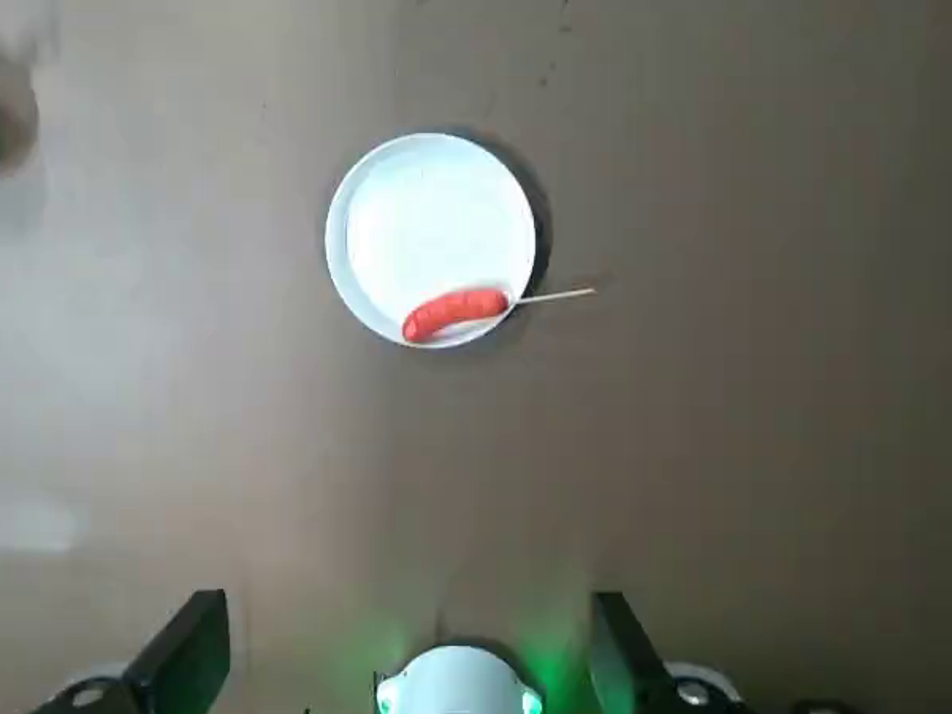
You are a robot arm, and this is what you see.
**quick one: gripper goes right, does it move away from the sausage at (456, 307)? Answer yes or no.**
no

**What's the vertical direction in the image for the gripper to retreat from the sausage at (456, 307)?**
down

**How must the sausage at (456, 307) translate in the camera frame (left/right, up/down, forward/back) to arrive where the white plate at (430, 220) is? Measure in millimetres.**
24 mm to the left, 78 mm up, 3 mm forward

